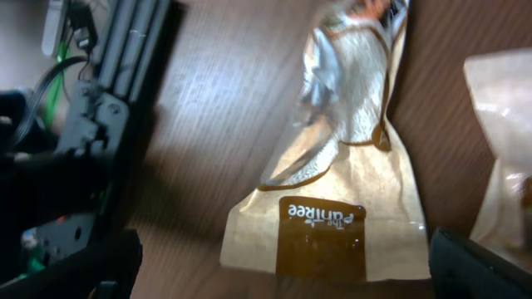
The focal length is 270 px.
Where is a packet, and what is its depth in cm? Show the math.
Position in the image: (327, 223)
Edge pixels: (316, 28), (325, 279)
Span in pixels = √((325 − 316)² + (279 − 28)²) = 251 px
Physical span ≈ 18.4 cm
Distance = focal length × physical span / span in pixels = 270 × 18.4 / 251 = 19.8 cm
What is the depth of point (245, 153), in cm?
25.6
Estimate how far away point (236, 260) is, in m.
0.208
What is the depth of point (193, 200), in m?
0.278
